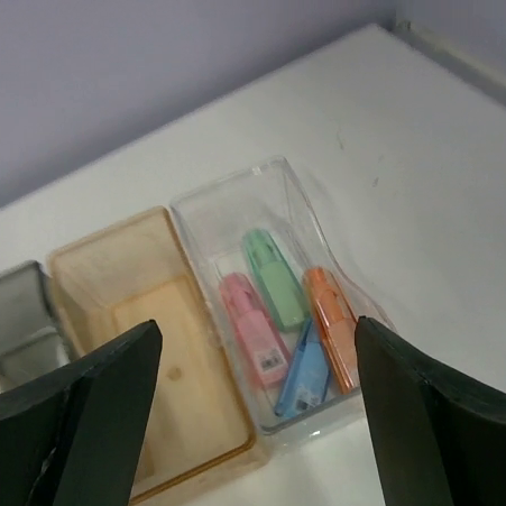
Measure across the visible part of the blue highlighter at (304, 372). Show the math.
True span ≈ 2.5 cm
Opposite edges: (289, 367), (332, 382)
Span in the image = √((332 − 289)² + (382 − 367)²) = 46 px
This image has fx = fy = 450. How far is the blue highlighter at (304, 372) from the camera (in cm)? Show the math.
Distance = focal length × true span ÷ span in the image = 450 × 2.5 ÷ 46 = 24.5 cm
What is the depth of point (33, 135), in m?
0.394
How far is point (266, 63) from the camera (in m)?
0.456
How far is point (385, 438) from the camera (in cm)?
11.4
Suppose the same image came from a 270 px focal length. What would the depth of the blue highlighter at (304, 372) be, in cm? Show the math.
Distance = focal length × true span ÷ span in the image = 270 × 2.5 ÷ 46 = 14.7 cm
